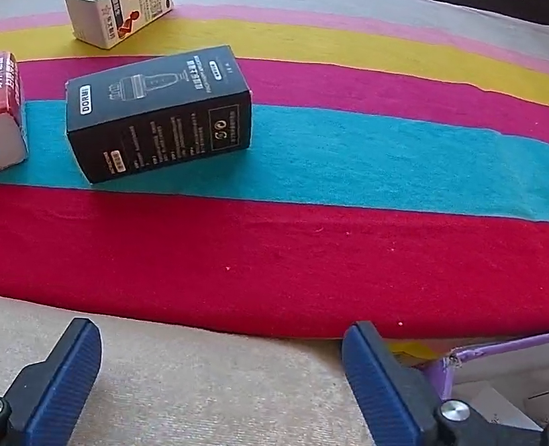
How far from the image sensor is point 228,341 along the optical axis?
156mm

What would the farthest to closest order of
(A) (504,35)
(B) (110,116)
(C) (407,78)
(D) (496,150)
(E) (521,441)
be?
(A) (504,35), (C) (407,78), (D) (496,150), (B) (110,116), (E) (521,441)

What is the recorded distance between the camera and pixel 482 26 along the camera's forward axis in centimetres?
31.0

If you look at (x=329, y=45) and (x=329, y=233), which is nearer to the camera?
(x=329, y=233)

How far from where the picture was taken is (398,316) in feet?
0.56

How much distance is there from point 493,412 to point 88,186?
26.3 cm

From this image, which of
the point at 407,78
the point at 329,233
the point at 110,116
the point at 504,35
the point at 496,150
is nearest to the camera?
the point at 110,116

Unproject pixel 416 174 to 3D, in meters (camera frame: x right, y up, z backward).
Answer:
(0.076, 0.025, -0.210)

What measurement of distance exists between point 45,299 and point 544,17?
0.49 metres

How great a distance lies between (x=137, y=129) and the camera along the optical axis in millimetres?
169

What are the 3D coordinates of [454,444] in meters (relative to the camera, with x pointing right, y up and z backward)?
(0.037, -0.043, -0.068)

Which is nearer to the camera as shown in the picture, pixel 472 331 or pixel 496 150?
pixel 472 331

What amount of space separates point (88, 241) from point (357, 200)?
0.418ft

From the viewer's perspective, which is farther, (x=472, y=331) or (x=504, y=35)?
(x=504, y=35)

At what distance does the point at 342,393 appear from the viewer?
0.498 ft

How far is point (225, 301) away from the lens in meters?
0.17

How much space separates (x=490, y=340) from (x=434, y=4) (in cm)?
29.4

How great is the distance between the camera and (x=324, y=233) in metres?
0.19

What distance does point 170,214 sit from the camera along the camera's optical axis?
0.607 feet

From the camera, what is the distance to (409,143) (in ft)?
0.72

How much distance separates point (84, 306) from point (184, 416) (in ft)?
0.25

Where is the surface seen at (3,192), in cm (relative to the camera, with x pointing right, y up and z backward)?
(-14.0, 1.5, -18.2)

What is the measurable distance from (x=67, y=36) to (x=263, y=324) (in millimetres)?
247
